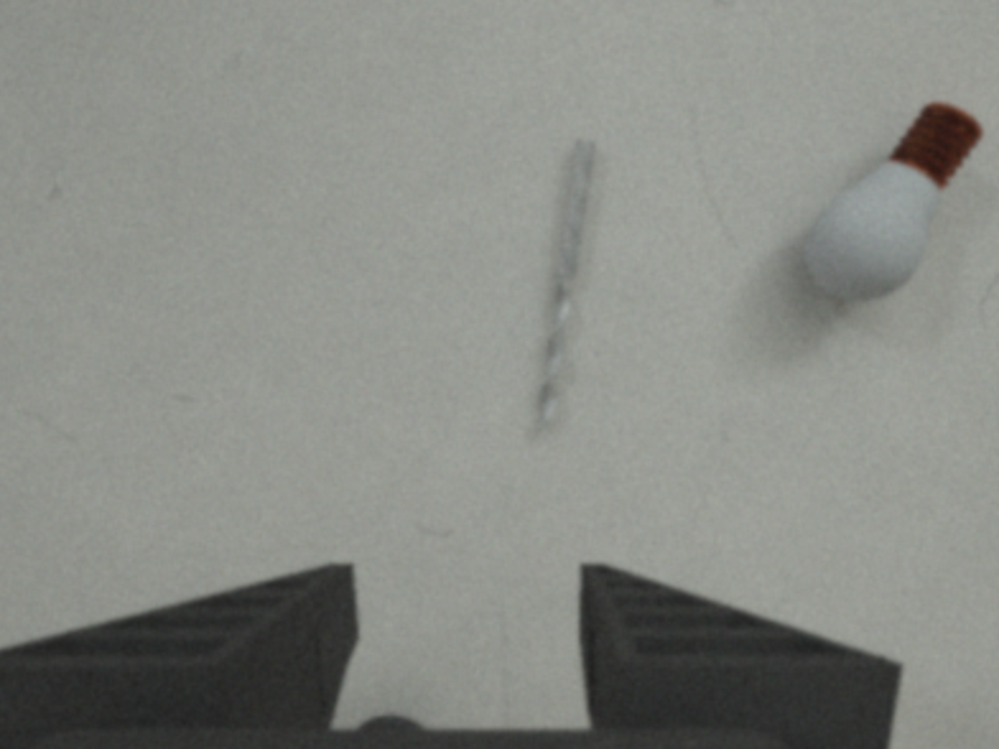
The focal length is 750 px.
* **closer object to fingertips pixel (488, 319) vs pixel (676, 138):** Pixel (488, 319).
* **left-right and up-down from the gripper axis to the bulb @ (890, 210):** 7.2 cm to the right / 5.9 cm up.
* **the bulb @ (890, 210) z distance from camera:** 12.9 cm.
